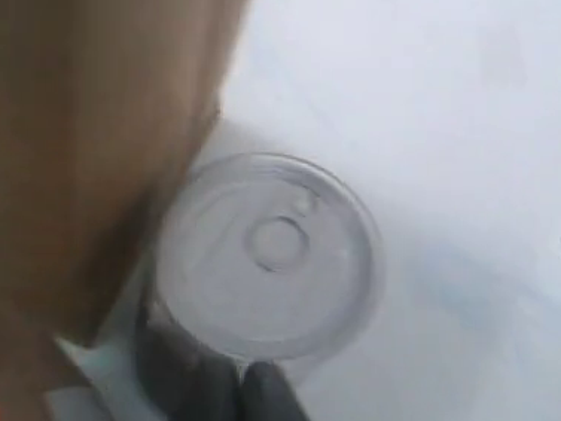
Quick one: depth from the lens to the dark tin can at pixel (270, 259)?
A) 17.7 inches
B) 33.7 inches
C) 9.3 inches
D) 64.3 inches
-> C
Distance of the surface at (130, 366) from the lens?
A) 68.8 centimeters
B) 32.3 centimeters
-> B
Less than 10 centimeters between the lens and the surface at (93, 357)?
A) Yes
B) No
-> B
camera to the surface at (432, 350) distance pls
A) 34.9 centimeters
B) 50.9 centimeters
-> A
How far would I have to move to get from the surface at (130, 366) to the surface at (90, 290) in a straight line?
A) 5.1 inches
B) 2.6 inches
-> B
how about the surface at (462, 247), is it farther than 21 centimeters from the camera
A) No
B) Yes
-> B
